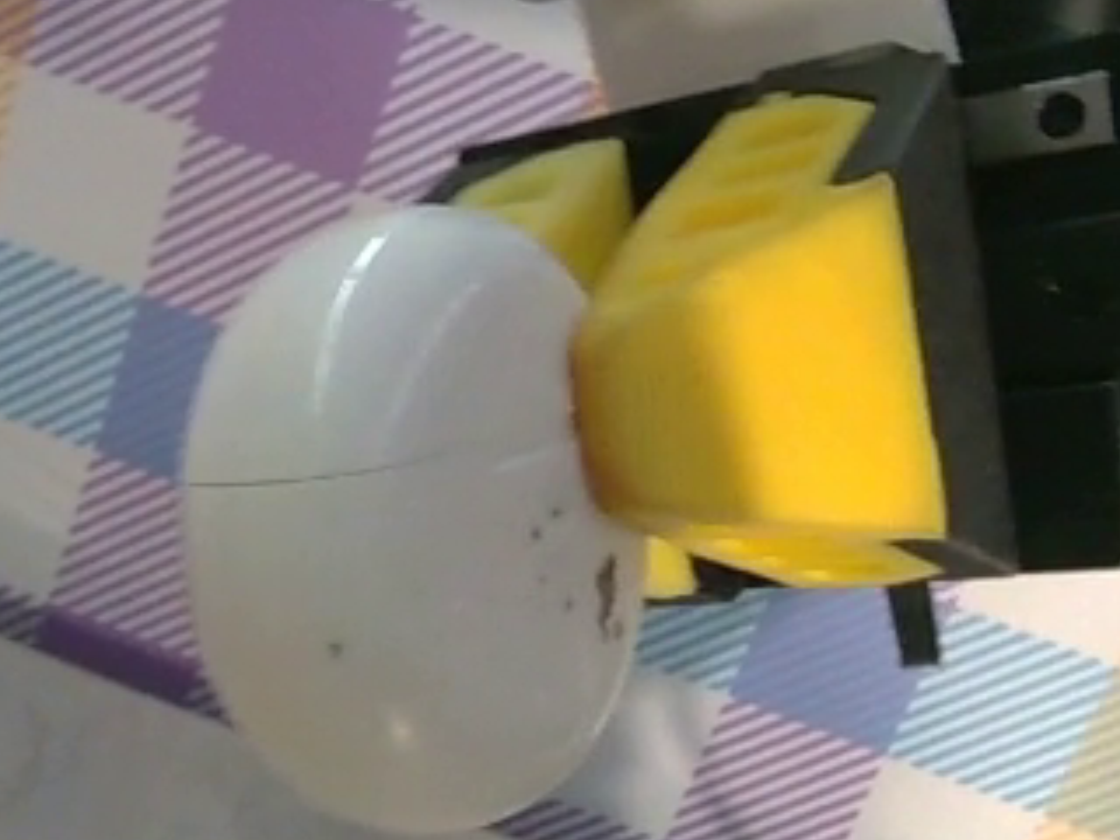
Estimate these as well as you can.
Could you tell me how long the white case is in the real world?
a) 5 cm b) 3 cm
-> a
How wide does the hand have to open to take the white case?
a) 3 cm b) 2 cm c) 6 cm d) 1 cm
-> a
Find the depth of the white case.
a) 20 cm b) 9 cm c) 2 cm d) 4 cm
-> b
